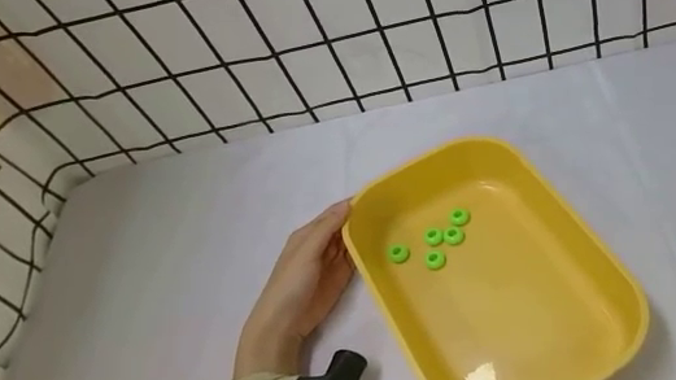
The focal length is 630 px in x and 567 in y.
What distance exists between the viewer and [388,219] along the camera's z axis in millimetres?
564

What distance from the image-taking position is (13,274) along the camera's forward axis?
650 millimetres

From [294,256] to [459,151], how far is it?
6.25 inches

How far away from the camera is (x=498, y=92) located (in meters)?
0.632

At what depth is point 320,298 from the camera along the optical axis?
53.4 cm

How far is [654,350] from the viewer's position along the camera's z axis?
1.447ft

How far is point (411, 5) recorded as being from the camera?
0.563 metres

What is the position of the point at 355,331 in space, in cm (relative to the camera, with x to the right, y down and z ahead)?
(1.8, 12.6, 53.4)

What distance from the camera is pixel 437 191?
1.769 ft

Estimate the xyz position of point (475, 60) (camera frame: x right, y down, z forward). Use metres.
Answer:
(0.138, -0.146, 0.614)

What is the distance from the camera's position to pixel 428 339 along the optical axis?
19.55 inches

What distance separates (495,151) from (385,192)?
0.102 metres

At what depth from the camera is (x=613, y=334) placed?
1.442 ft

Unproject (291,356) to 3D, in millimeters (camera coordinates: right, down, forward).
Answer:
(-31, 137, 512)

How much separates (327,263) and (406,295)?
7.2 cm
